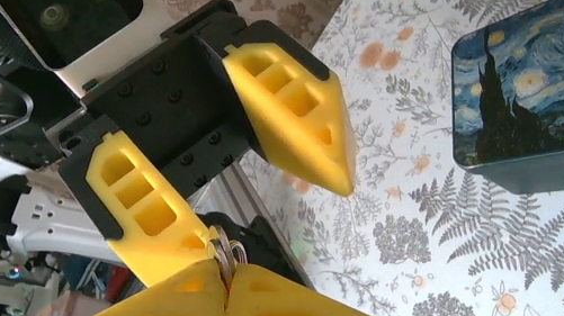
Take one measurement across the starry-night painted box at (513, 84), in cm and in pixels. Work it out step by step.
True size ≈ 14.4 cm
Endpoints: (513, 16), (513, 191)
Size in pixels = 191 - 16 = 175 px
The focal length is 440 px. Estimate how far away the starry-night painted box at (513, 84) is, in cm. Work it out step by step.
Depth = focal length × true size / size in pixels = 440 × 14.4 / 175 = 36.2 cm
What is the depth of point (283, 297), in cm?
7.5
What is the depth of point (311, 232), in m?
0.567
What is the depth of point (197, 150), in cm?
18.8
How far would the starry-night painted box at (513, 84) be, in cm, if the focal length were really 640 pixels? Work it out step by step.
Depth = focal length × true size / size in pixels = 640 × 14.4 / 175 = 52.7 cm
